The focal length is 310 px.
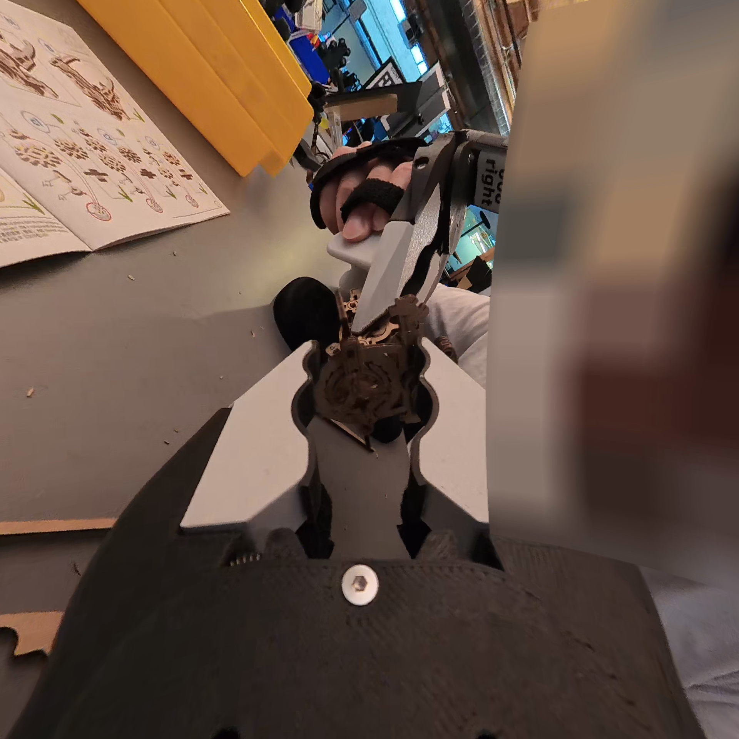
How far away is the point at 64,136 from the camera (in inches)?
6.37

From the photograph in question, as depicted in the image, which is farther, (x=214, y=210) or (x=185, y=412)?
(x=214, y=210)

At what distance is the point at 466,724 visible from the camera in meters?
0.038

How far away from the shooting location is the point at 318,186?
0.221 m

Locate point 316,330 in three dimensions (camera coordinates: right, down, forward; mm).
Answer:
(-45, -33, 265)

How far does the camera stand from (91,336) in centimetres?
12.8

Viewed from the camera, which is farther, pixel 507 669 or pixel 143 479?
pixel 143 479

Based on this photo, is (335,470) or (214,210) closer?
(335,470)

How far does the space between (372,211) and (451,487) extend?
167 millimetres

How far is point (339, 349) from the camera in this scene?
6.02 inches

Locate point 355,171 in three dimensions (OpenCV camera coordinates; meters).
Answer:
(-0.009, -0.135, 0.212)

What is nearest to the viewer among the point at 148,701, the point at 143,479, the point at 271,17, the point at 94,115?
the point at 148,701

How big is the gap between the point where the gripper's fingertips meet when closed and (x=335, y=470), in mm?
115

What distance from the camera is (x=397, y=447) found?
33.1cm

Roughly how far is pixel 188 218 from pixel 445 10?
21.713 feet

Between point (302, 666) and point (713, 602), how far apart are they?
30.2 centimetres

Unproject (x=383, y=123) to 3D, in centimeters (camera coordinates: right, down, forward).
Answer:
(6.5, -110.4, 139.3)

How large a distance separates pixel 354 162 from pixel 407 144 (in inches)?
1.42

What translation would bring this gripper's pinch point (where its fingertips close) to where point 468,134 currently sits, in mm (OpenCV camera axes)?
(70, -149, 64)

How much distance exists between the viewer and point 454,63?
15.921 feet

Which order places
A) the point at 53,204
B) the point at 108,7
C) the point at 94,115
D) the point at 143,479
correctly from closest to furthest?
the point at 143,479 → the point at 53,204 → the point at 94,115 → the point at 108,7

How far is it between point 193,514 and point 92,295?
0.129 meters

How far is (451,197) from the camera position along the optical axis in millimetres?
195

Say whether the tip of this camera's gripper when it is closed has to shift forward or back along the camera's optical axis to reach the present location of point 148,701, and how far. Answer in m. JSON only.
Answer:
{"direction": "back", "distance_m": 0.113}

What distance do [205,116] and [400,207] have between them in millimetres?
258

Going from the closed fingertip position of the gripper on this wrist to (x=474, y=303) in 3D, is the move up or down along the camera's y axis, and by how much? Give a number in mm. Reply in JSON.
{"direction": "up", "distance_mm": 74}

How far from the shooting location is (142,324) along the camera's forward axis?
151 mm
